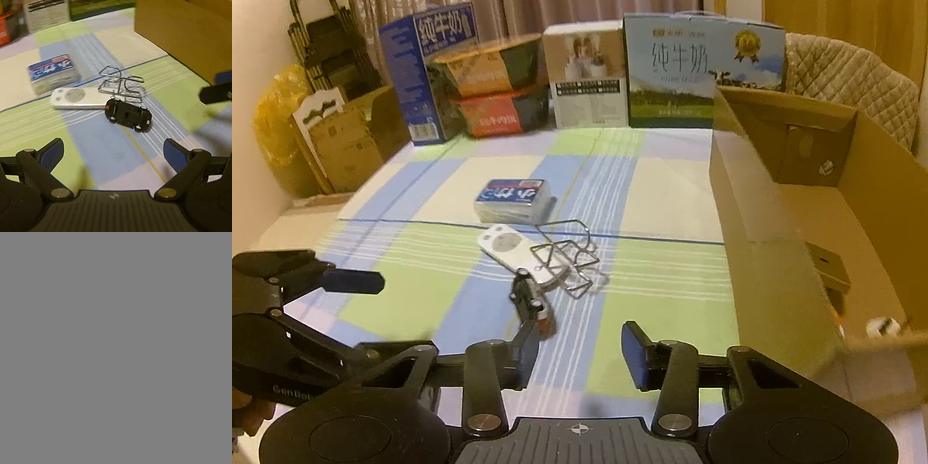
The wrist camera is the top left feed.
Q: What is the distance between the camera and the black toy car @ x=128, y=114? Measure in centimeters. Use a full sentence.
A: In camera coordinates, the black toy car @ x=128, y=114 has a depth of 23.9 centimeters.
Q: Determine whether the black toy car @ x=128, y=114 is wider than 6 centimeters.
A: no
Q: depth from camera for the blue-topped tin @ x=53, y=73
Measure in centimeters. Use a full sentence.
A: The estimated depth of the blue-topped tin @ x=53, y=73 from the camera is 28.2 centimeters.
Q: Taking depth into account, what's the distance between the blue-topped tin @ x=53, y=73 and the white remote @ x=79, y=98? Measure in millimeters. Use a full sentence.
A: The distance from the blue-topped tin @ x=53, y=73 to the white remote @ x=79, y=98 is 61 millimeters.
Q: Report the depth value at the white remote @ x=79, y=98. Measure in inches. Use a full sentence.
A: The white remote @ x=79, y=98 appears at a camera distance of 10.7 inches.
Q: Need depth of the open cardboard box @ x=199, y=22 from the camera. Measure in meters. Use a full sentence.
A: From the lens, the open cardboard box @ x=199, y=22 is about 0.272 meters away.
